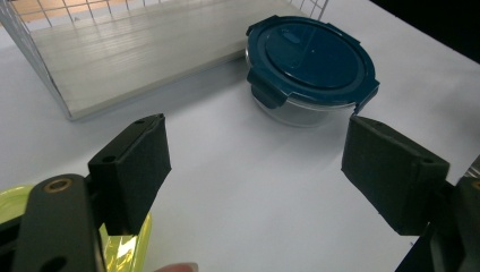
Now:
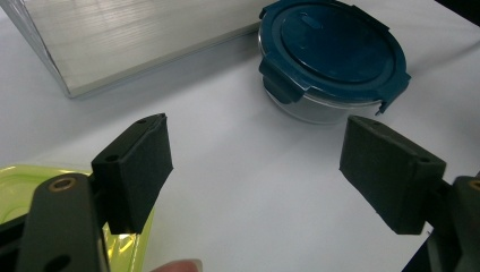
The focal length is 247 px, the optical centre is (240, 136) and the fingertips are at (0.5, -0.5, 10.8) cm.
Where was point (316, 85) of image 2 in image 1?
[297, 91]
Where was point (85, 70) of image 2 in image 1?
[86, 95]
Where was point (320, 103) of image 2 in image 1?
[302, 106]
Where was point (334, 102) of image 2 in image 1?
[314, 105]
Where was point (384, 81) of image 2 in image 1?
[357, 86]
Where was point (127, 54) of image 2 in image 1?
[126, 79]
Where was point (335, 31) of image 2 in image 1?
[313, 44]
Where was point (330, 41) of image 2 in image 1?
[308, 53]
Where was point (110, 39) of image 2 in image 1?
[110, 64]
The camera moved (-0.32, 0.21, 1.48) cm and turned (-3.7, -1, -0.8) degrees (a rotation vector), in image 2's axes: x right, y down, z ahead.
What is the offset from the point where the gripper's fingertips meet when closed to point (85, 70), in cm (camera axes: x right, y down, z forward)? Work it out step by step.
Match in image 1: (86, 95)
Lens distortion: small
Corrected for the turn = (86, 95) rotated by (3.7, 1, 0.8) degrees = (91, 77)
Parallax in y = 77 - 70 = 7 px, too small to triangulate
Depth ≈ 24.8 cm
Right of the camera = (x - centre x) * depth / focal length = (85 - 240) * 24.8 / 247 = -15.6 cm
Down from the camera = (y - centre y) * depth / focal length = (70 - 136) * 24.8 / 247 = -6.6 cm
From the fingertips = (right, down, depth) - fingertips = (-15.6, -6.6, 24.8) - (0.5, -0.5, 10.8) = (-16.1, -6.1, 14.0) cm
Would the fingertips close on that exact spot? no
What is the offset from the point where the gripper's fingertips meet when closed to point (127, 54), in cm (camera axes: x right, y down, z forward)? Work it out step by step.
Match in image 1: (126, 79)
Lens distortion: small
Corrected for the turn = (126, 79) rotated by (3.7, 1, 0.8) degrees = (130, 61)
Parallax in y = 61 - 54 = 7 px, too small to triangulate
Depth ≈ 26.6 cm
Right of the camera = (x - centre x) * depth / focal length = (127 - 240) * 26.6 / 247 = -12.2 cm
Down from the camera = (y - centre y) * depth / focal length = (54 - 136) * 26.6 / 247 = -8.8 cm
From the fingertips = (right, down, depth) - fingertips = (-12.2, -8.8, 26.6) - (0.5, -0.5, 10.8) = (-12.7, -8.3, 15.8) cm
Would the fingertips close on that exact spot? no
